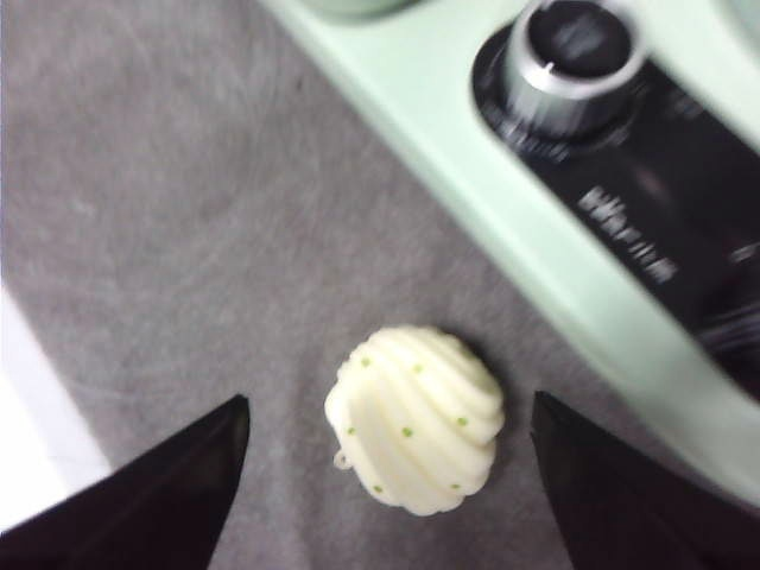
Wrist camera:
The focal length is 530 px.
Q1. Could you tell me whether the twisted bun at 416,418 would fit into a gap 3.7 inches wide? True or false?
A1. true

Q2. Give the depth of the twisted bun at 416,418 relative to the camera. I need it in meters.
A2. 0.155 meters

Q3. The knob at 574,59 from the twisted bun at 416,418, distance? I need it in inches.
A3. 4.1 inches

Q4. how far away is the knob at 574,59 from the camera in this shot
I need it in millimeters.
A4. 132 millimeters

